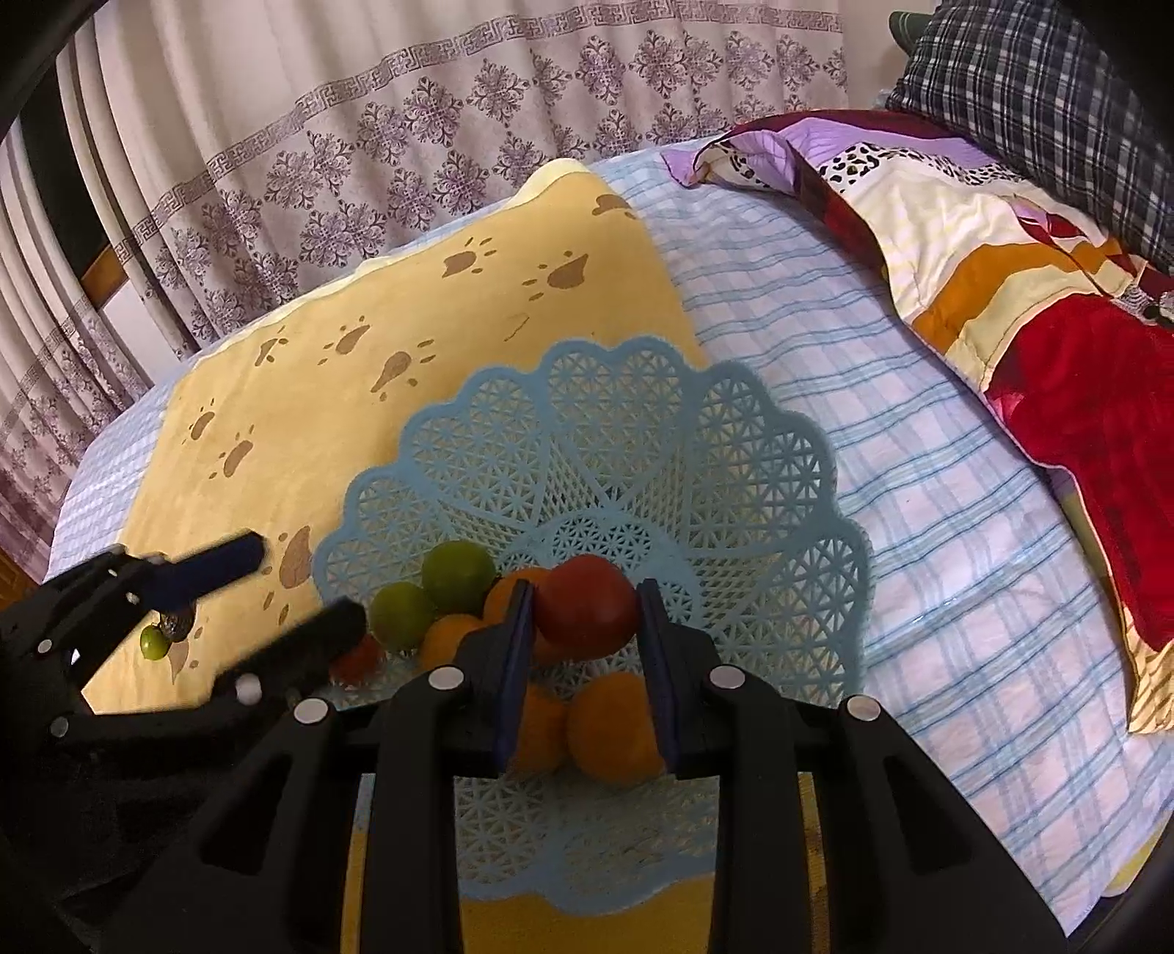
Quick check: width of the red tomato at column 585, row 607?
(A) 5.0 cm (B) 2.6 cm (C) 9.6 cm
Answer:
(B) 2.6 cm
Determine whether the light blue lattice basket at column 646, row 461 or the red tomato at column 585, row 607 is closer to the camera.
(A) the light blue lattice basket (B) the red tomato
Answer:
(B) the red tomato
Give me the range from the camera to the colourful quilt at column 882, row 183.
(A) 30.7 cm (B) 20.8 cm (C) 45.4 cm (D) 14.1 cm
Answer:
(B) 20.8 cm
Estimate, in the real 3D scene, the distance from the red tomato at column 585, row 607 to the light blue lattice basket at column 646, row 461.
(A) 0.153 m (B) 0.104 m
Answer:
(B) 0.104 m
